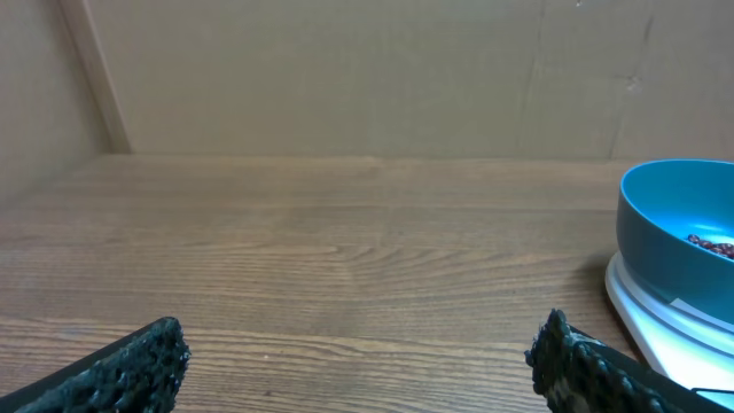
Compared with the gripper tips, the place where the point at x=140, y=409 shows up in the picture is lower.
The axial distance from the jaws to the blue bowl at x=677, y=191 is 23.5 centimeters.
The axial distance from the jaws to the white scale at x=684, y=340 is 12.2 centimeters.
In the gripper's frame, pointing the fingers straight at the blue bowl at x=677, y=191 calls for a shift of 27.9 centimeters right and 6.0 centimeters down.
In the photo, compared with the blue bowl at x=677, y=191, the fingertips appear lower.
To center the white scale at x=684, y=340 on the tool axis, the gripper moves 22.3 centimeters right and 12.6 centimeters down.
